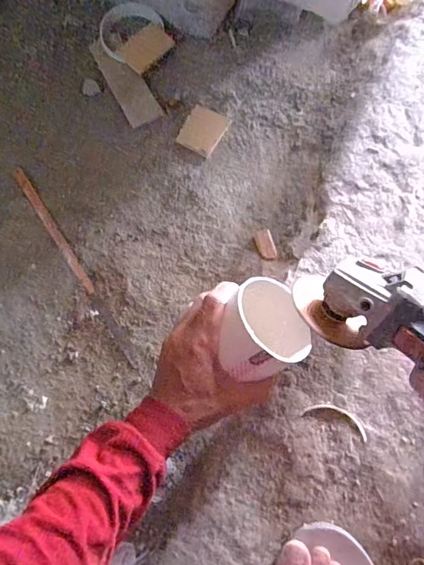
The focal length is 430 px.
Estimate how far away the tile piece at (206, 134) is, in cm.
58.1
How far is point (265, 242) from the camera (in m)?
0.531
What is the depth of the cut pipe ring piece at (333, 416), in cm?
46.0
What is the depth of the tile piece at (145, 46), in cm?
59.6
